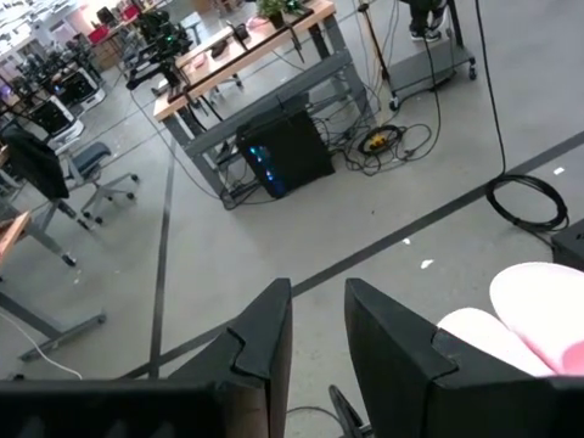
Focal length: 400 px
(1) Depth reading at the pink slide located at (x=567, y=310)?
Solution: Maybe 0.3 m.
(2) Depth reading at the surface at (x=208, y=341)?
Solution: Maybe 2.0 m.
(3) Depth reading at the surface at (x=83, y=59)?
Solution: Maybe 4.6 m.
(4) Depth reading at the surface at (x=263, y=195)?
Solution: Maybe 2.7 m.
(5) Depth reading at the surface at (x=251, y=27)?
Solution: Maybe 2.5 m.
(6) Depth reading at the surface at (x=10, y=333)?
Solution: Maybe 2.9 m.
(7) Tell me the distance from the viewpoint to the surface at (x=4, y=236).
Solution: Somewhere near 2.2 m.
(8) Now find how far the pink slide located at (x=567, y=310) is from the surface at (x=251, y=27).
Solution: Roughly 2.5 m.
